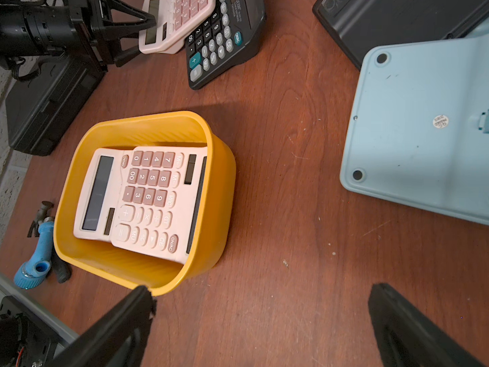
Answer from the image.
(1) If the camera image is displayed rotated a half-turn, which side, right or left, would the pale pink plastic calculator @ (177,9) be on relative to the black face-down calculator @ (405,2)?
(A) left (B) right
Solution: B
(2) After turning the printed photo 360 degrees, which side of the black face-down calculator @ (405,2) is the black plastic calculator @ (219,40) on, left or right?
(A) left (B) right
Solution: A
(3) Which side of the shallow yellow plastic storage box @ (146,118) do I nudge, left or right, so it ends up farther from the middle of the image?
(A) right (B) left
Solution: A
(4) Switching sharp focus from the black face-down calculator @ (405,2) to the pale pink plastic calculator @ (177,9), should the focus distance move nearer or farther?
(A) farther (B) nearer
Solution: A
